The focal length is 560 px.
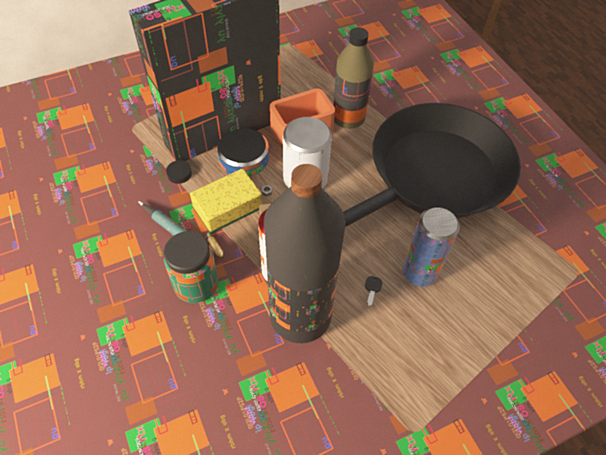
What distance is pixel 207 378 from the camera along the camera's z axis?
742 millimetres

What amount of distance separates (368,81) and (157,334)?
0.52 metres

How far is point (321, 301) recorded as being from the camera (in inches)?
26.69

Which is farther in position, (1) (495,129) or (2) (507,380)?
(1) (495,129)

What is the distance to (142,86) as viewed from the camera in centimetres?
104.8

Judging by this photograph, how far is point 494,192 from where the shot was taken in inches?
36.10

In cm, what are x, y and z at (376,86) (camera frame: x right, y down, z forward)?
(13.9, -26.7, 106.2)

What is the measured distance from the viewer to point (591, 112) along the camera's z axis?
2163 mm

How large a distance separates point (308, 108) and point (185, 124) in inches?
9.00

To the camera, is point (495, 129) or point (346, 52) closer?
point (346, 52)

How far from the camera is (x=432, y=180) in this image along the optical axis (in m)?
0.93

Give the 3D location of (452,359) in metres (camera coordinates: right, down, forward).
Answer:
(0.204, 0.180, 0.763)

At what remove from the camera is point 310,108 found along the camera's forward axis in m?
1.00

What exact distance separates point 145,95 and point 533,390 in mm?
809

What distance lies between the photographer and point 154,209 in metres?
0.87

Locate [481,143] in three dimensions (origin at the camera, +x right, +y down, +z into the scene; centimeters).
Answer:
(31.0, -14.6, 97.1)

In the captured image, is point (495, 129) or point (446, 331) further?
point (495, 129)

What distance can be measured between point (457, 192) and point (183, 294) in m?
0.47

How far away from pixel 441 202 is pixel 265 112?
0.34 meters

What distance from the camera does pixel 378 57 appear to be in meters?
1.11

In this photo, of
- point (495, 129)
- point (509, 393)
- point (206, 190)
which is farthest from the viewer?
point (495, 129)

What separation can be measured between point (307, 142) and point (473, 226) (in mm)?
297

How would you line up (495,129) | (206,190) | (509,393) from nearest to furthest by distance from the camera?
(509,393)
(206,190)
(495,129)
